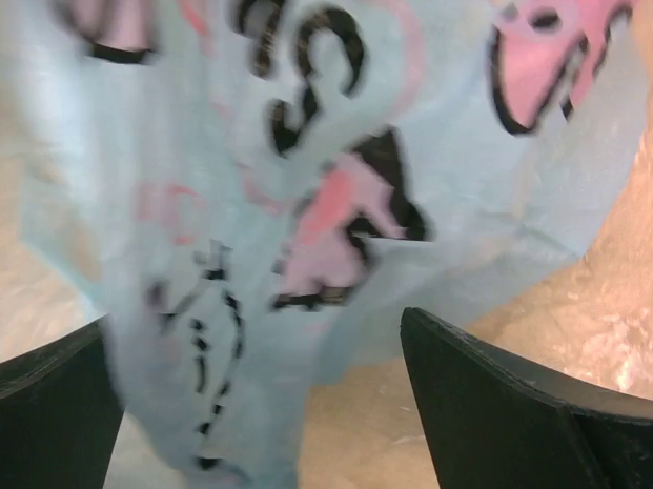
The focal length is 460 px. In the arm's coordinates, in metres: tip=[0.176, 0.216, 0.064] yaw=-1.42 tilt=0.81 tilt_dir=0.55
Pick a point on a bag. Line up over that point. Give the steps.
Bag: pixel (333, 153)
Where the gripper would land: (309, 298)
Gap right in the image ≈ 0.010 m
Gap up in the image ≈ 0.058 m
Image right, in the arm's axes = (cos(yaw), sin(yaw)) = (cos(-1.42), sin(-1.42)) = (0.150, -0.989)
Image up, in the arm's axes = (-sin(yaw), cos(yaw)) = (0.989, 0.150)
Move = gap right × image right + gap up × image up = 0.010 × (0.150, -0.989) + 0.058 × (0.989, 0.150) = (0.059, -0.001) m
Goal = tip + move = (0.176, 0.216) + (0.059, -0.001) = (0.235, 0.215) m
Distance to move = √(0.059² + (-0.001)²) = 0.059 m
Already lined up (within 0.02 m)? 0.059 ≥ 0.02, so no
